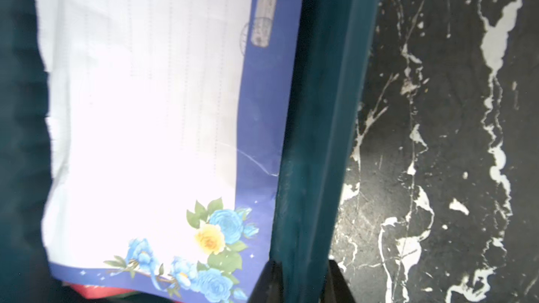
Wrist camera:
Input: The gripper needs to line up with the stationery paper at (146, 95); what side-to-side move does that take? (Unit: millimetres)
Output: left 69mm
